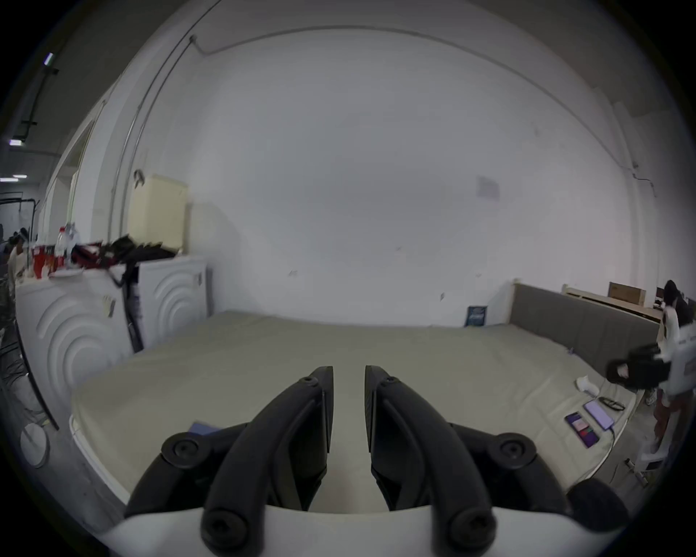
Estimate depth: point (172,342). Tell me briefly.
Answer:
From the viewpoint of this photo, point (172,342) is 64.8 cm away.
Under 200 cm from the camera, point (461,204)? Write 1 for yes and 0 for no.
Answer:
1
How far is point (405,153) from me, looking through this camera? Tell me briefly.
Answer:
Measured from the camera, point (405,153) is 115.9 cm away.
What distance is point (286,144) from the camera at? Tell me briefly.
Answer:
The z-distance from the camera to point (286,144) is 116.0 cm.
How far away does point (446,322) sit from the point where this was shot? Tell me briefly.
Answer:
The camera is separated from point (446,322) by 129.9 cm.
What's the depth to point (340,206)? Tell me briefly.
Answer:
The z-distance from the camera to point (340,206) is 121.6 cm.
